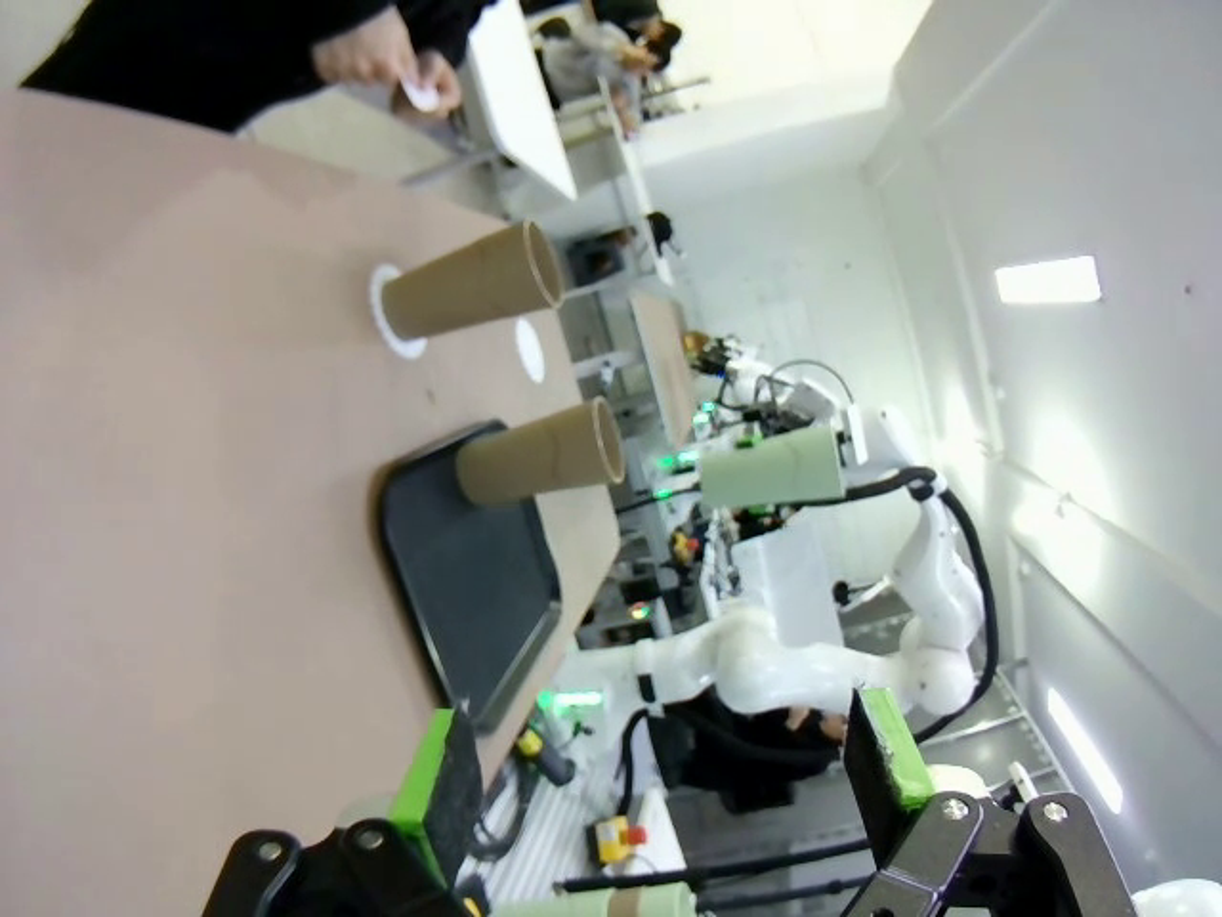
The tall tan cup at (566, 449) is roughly 6.7 cm across.
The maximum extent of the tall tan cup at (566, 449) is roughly 17.2 cm.
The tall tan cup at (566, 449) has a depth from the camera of 66.3 cm.
